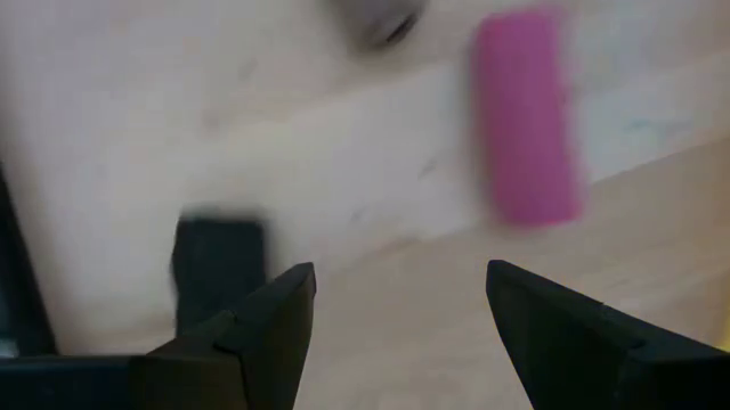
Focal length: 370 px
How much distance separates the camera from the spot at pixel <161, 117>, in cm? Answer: 20.7 cm
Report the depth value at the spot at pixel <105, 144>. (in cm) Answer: 20.6 cm
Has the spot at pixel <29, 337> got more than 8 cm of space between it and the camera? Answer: yes
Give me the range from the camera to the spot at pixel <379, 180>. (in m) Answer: 0.207 m
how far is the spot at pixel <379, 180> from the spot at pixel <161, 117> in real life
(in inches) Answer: 5.0 in
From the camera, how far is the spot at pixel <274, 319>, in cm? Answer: 7.2 cm
